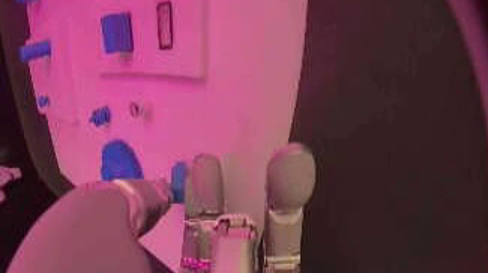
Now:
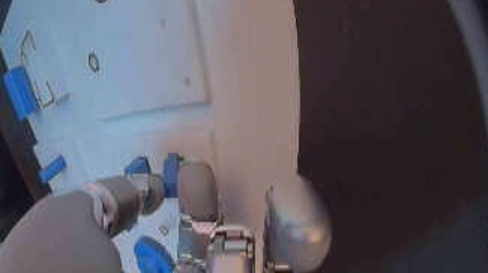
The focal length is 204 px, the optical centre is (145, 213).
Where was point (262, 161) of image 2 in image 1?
[264, 1]
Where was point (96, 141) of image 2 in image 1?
[85, 13]
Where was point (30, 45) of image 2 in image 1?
out of view
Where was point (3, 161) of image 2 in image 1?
out of view
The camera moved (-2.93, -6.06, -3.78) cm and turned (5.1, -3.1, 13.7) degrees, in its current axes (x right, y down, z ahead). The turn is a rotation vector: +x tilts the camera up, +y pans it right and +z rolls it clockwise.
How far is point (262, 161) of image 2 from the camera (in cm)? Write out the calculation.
Match in image 1: (264, 1)
Lens distortion: too large to triangulate
Estimated depth ~ 10.8 cm
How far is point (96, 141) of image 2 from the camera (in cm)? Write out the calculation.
Match in image 1: (85, 13)
Lens distortion: too large to triangulate
Estimated depth ~ 20.5 cm
